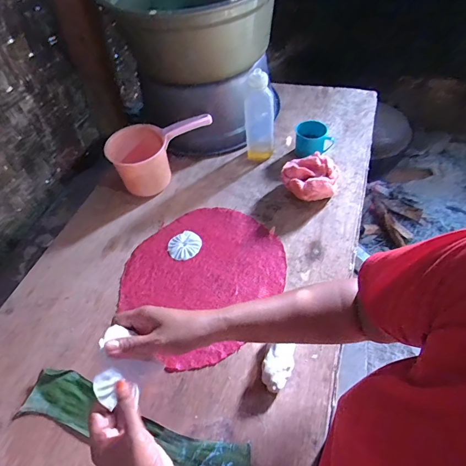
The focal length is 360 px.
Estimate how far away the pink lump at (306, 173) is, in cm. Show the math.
Edges: (280, 174), (339, 174)
True size ≈ 13.1 cm
Size in pixels = 339 - 280 = 59 px
Depth = focal length · true size / size in pixels = 360 · 13.1 / 59 = 79.9 cm
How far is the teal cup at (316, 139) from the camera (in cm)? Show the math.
Edges: (295, 139), (334, 139)
True size ≈ 9.6 cm
Size in pixels = 334 - 295 = 39 px
Depth = focal length · true size / size in pixels = 360 · 9.6 / 39 = 88.6 cm
